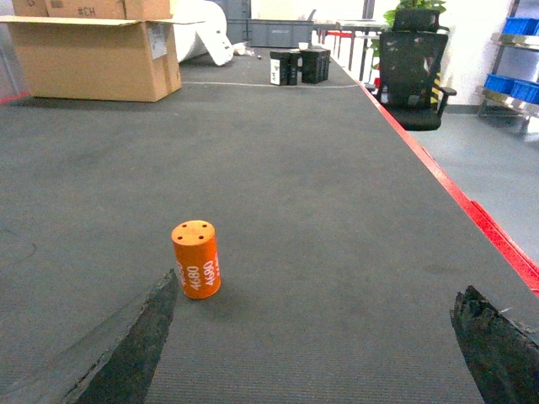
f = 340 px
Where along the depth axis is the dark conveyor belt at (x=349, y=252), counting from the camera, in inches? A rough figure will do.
It's roughly 18 inches from the lens.
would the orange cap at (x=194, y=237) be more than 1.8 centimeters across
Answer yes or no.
yes
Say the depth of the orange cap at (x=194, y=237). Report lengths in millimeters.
Around 354 millimeters.
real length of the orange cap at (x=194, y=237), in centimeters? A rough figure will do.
It's about 9 centimeters long.
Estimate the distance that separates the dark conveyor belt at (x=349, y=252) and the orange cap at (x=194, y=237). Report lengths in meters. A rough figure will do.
That's roughly 0.22 meters.
